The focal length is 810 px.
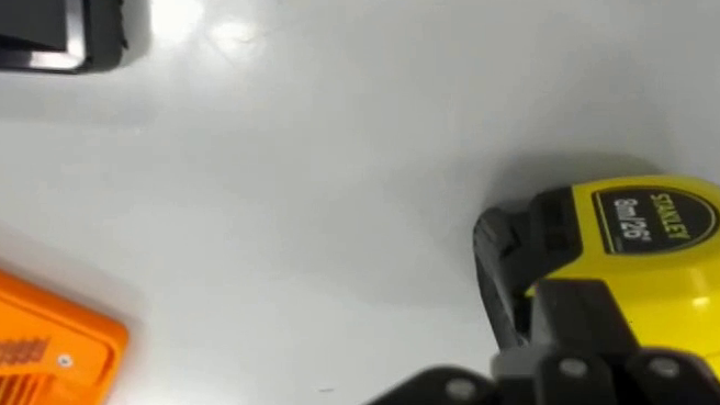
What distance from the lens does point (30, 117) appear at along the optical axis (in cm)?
25.8

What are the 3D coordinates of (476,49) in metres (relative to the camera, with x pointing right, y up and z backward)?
(0.036, 0.047, -0.248)

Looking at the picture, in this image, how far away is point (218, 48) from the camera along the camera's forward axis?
0.250 metres

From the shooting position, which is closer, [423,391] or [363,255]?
[423,391]

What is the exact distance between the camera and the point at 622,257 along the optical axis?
7.99 inches

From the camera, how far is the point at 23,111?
0.258 m

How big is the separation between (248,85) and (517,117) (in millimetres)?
84

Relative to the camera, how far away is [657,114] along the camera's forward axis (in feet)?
0.827

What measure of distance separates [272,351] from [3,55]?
0.124 meters

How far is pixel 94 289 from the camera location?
0.275 metres

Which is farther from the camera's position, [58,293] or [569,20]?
[58,293]

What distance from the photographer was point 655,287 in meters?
0.197

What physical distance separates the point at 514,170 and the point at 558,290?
0.105m

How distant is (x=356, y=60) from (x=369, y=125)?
20 mm

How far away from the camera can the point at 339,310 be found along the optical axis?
0.901ft

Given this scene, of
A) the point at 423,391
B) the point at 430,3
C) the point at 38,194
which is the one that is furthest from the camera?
the point at 38,194

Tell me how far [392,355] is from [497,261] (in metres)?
0.070

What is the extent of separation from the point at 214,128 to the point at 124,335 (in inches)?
2.99

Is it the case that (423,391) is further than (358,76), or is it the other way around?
(358,76)

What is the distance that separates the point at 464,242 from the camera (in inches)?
10.48

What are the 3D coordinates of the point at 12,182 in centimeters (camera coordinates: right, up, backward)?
(-10.9, 0.6, -26.5)

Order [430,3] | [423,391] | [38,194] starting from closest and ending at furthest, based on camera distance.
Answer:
[423,391], [430,3], [38,194]

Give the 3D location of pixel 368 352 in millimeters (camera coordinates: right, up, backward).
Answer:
(3, -53, -279)
